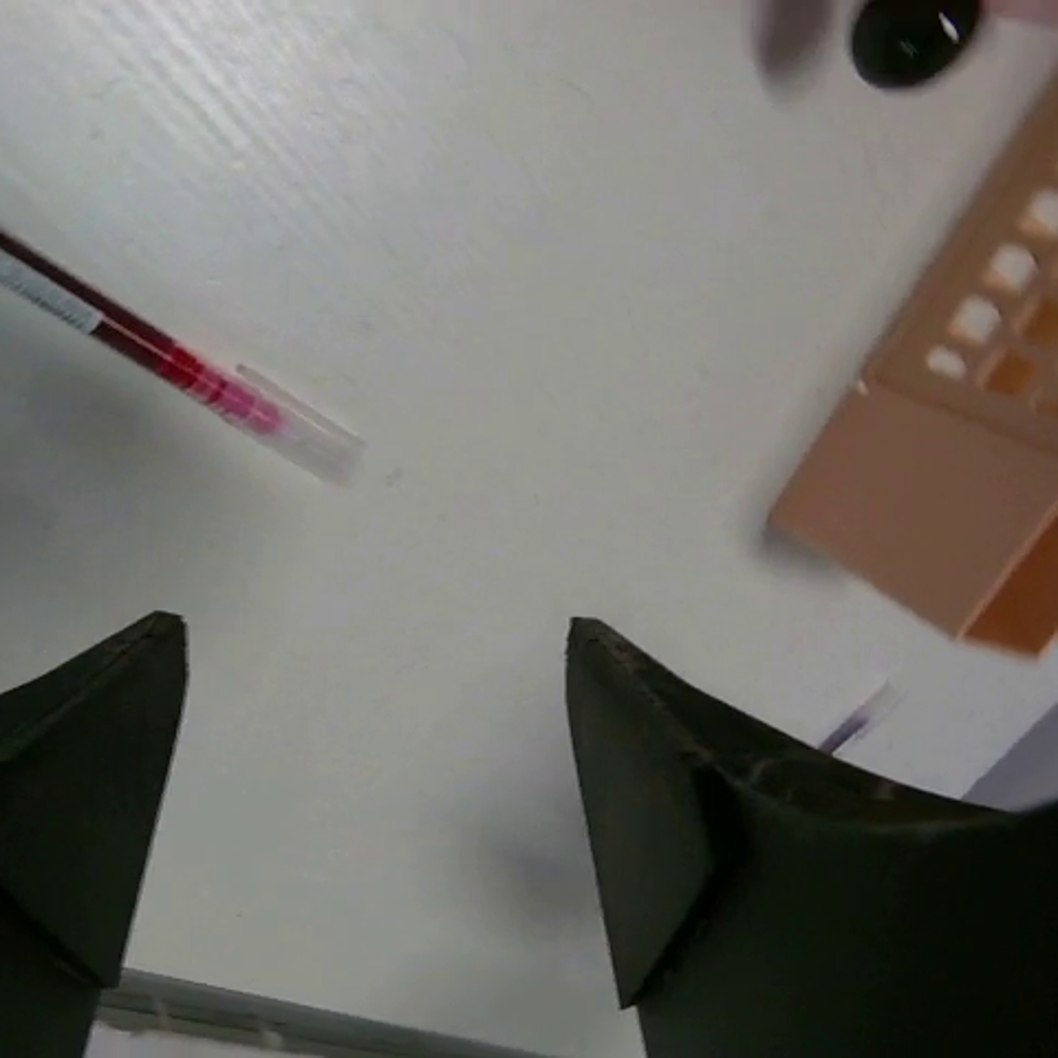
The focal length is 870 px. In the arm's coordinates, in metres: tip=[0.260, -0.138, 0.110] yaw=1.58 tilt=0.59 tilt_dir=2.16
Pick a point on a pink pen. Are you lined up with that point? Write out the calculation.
Pink pen: pixel (245, 397)
Spot straight below the gripper: (193, 418)
Gap right in the image: about 0.015 m
Gap up in the image: about 0.003 m
Image right, in the arm's axes = (cos(yaw), sin(yaw)) = (cos(1.58), sin(1.58)) = (-0.009, 1.000)
Image up, in the arm's axes = (-sin(yaw), cos(yaw)) = (-1.000, -0.009)
Move = gap right * image right + gap up * image up = 0.015 * (-0.009, 1.000) + 0.003 * (-1.000, -0.009) = (-0.003, 0.015) m
New position = tip + move = (0.260, -0.138) + (-0.003, 0.015) = (0.257, -0.123) m
Distance to move = sqrt((-0.003)^2 + 0.015^2) = 0.015 m
Lined up (within 0.02 m)? 0.015 < 0.02, so yes
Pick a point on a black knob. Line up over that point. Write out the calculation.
Black knob: pixel (907, 42)
Spot straight below the gripper: (193, 418)
Gap right in the image: about 0.184 m
Gap up in the image: about 0.082 m
Image right, in the arm's axes = (cos(yaw), sin(yaw)) = (cos(1.58), sin(1.58)) = (-0.009, 1.000)
Image up, in the arm's axes = (-sin(yaw), cos(yaw)) = (-1.000, -0.009)
Move = gap right * image right + gap up * image up = 0.184 * (-0.009, 1.000) + 0.082 * (-1.000, -0.009) = (-0.084, 0.183) m
New position = tip + move = (0.260, -0.138) + (-0.084, 0.183) = (0.176, 0.045) m
Distance to move = sqrt((-0.084)^2 + 0.183^2) = 0.201 m
Lined up to begin with (within 0.02 m)? 0.201 >= 0.02, so no
